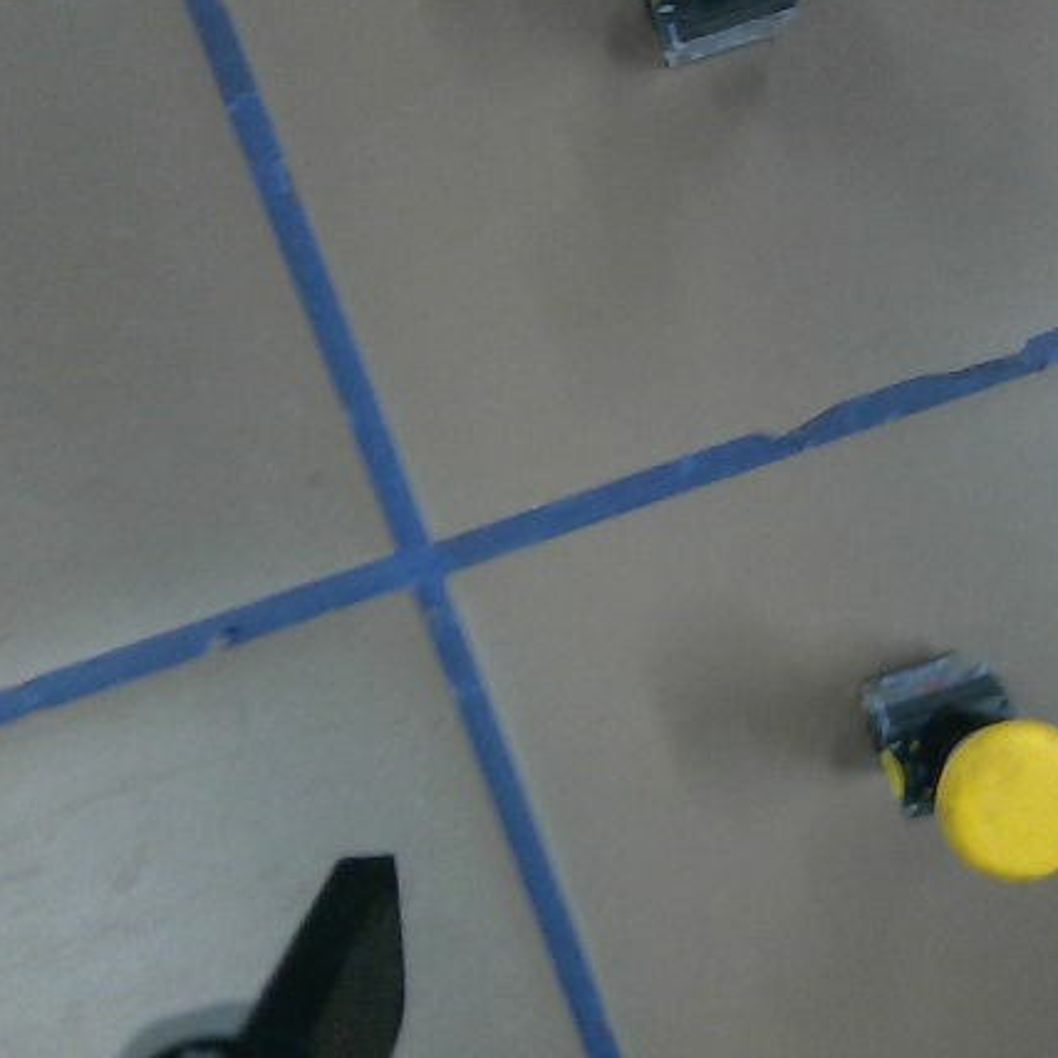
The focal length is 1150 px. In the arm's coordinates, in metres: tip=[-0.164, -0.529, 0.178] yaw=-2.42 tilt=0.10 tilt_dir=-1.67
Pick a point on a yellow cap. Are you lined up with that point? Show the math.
Yellow cap: pixel (1017, 784)
Where the gripper would land: (659, 651)
Gap right in the picture ≈ 0.077 m
Gap up in the picture ≈ -0.020 m
Picture right, in the arm's axes = (cos(yaw), sin(yaw)) = (cos(-2.42), sin(-2.42)) = (-0.751, -0.661)
Picture up, in the arm's axes = (-sin(yaw), cos(yaw)) = (0.661, -0.751)
Move = gap right × picture right + gap up × picture up = 0.077 × (-0.751, -0.661) + (-0.020) × (0.661, -0.751) = (-0.071, -0.036) m
Goal = tip + move = (-0.164, -0.529) + (-0.071, -0.036) = (-0.235, -0.565) m
Distance to move = √((-0.071)² + (-0.036)²) = 0.080 m
Lined up (within 0.02 m)? 0.080 ≥ 0.02, so no
